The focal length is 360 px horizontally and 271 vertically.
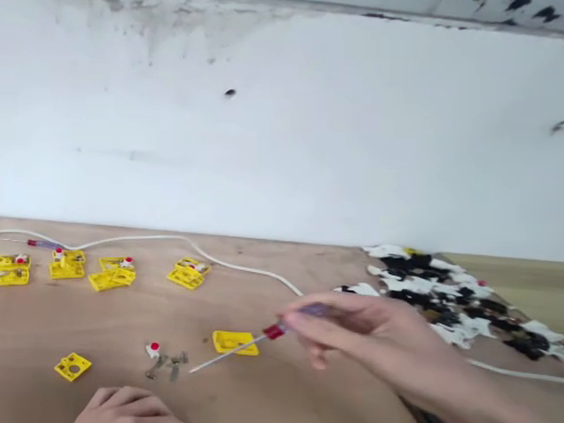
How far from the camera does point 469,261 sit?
941 mm

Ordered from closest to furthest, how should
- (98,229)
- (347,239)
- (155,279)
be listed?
1. (155,279)
2. (98,229)
3. (347,239)

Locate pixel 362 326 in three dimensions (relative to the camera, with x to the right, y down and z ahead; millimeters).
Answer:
(60, 119, 331)

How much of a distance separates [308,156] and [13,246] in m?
0.494

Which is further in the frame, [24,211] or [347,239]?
[347,239]

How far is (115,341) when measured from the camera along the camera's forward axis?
1.234 ft

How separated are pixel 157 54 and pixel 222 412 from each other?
1.798 feet

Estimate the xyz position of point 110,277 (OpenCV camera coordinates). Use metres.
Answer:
(-0.216, 0.116, 0.464)

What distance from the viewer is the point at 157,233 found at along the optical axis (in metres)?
0.620

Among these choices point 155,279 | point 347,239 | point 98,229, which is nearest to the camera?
point 155,279

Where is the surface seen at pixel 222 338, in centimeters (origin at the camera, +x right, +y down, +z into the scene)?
(-5.9, 20.4, 45.0)

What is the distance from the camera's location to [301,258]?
71.5 cm

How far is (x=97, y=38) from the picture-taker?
430 mm

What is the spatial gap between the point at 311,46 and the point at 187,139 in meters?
0.193

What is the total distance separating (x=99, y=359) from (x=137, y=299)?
128 mm

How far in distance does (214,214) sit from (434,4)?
1.351ft

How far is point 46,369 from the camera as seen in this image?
30.4 cm

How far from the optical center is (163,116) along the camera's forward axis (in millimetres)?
529

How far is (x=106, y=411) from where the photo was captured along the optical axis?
25.9 cm

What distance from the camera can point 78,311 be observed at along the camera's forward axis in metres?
0.393

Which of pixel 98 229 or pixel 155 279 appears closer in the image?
pixel 155 279

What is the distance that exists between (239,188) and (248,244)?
0.136 m
